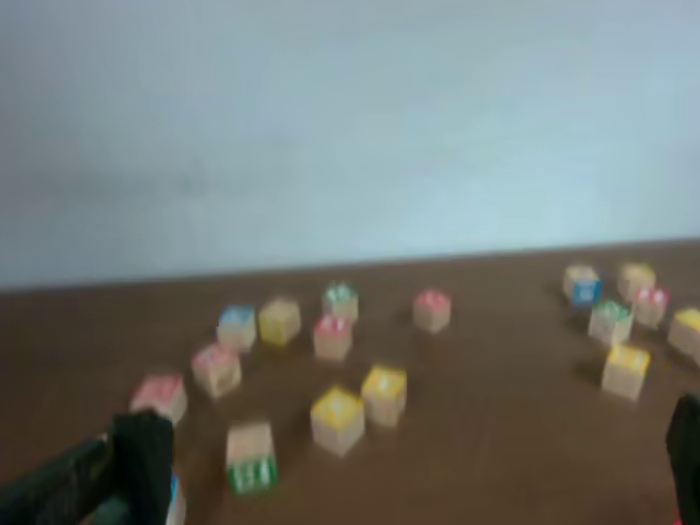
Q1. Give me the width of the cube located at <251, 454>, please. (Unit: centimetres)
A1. Just about 3.1 centimetres.

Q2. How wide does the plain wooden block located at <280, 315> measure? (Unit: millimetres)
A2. 39 millimetres

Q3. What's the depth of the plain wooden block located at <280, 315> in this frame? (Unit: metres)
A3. 0.484 metres or so.

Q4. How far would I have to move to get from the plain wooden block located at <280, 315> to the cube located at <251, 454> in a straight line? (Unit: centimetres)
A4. Roughly 18.0 centimetres in a straight line.

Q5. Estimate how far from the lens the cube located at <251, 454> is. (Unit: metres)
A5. Around 0.323 metres.

